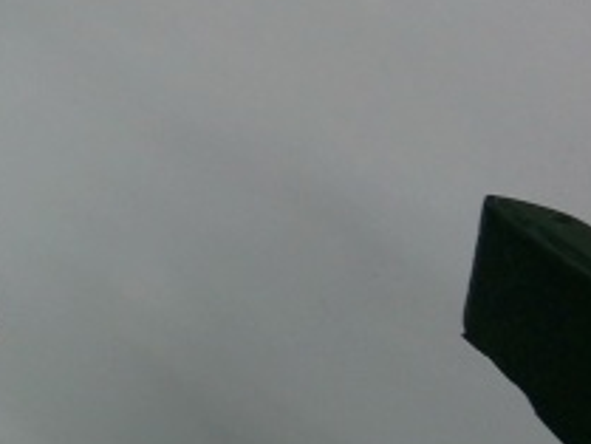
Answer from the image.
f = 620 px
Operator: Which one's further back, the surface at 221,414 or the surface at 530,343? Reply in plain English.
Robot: The surface at 221,414 sits farther back.
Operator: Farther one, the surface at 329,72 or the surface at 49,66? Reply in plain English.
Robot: It would be the surface at 329,72.
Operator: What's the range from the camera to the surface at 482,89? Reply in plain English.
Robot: The depth is 262 mm.
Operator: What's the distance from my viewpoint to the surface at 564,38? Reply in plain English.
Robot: Approximately 301 mm.
